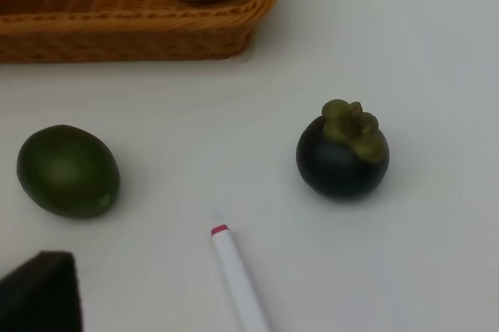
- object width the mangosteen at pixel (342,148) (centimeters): 6.0
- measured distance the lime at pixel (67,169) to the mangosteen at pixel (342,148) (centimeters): 17.5
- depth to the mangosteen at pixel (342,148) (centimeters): 40.3
